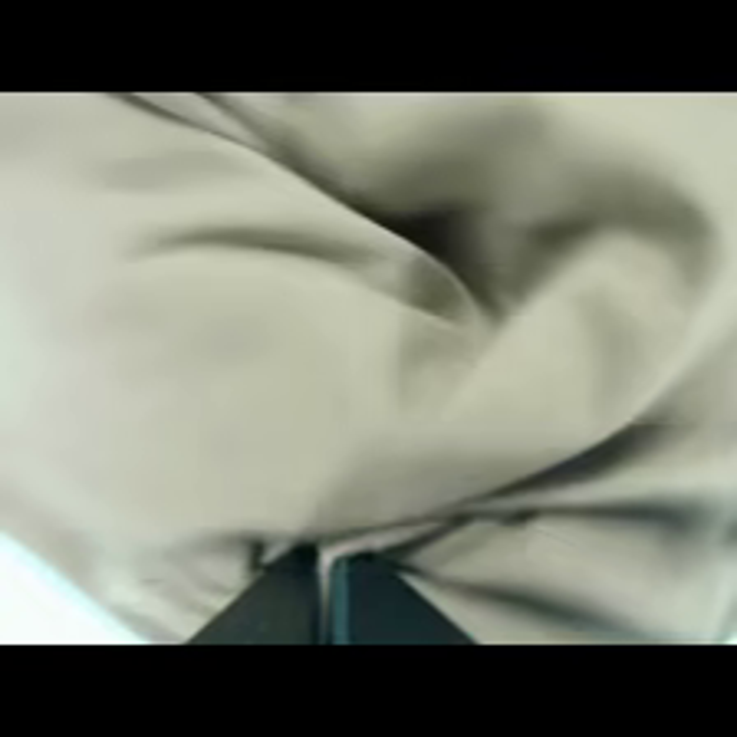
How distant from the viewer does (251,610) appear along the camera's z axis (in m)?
0.14

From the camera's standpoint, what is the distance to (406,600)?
15.0 cm

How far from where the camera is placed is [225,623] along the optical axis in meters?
0.14

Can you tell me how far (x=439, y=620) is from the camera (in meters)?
0.14
